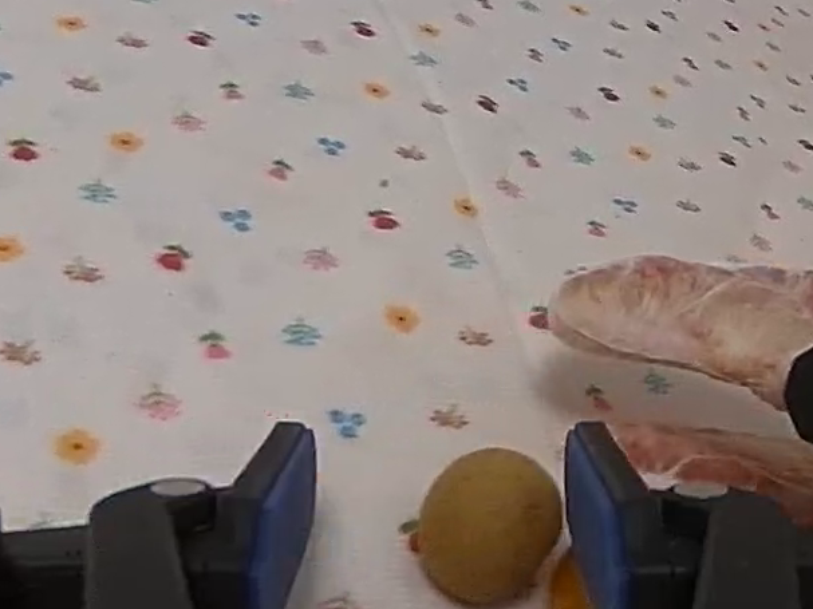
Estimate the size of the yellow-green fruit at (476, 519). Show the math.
Actual size ≈ 2.4 cm
Edges: (428, 491), (545, 559)
Apparent size = √((545 - 428)² + (559 - 491)²) = 135 px
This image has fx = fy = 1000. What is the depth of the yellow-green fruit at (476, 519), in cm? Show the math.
Distance from the camera = focal length · actual size / apparent size = 1000 · 2.4 / 135 = 17.8 cm
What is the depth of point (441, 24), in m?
0.334
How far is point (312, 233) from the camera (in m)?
0.235
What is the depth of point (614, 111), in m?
0.334
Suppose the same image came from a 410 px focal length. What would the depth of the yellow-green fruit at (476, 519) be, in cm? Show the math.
Distance from the camera = focal length · actual size / apparent size = 410 · 2.4 / 135 = 7.3 cm
